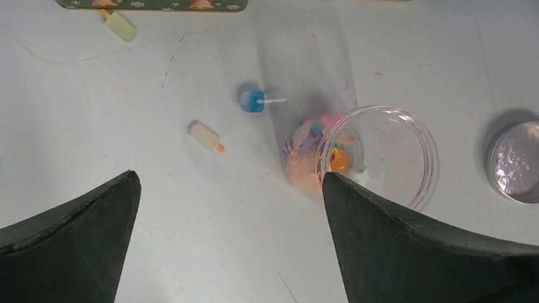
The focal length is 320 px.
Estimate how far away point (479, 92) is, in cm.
33.0
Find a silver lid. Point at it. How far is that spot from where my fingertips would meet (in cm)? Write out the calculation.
Where the fingertips would meet: pixel (227, 180), depth: about 14.9 cm
Silver lid: pixel (518, 155), depth: about 33.5 cm
Ahead = object depth - fingertip depth = 33.5 - 14.9 = 18.6 cm
Right of the fingertips: about 30.3 cm
Down from the fingertips: about -0.3 cm
Straight-line distance = sqrt(ahead^2 + right^2 + down^2) = sqrt(18.6^2 + 30.3^2 + (-0.3)^2) = 35.6 cm
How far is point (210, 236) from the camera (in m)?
0.30
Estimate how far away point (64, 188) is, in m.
0.28
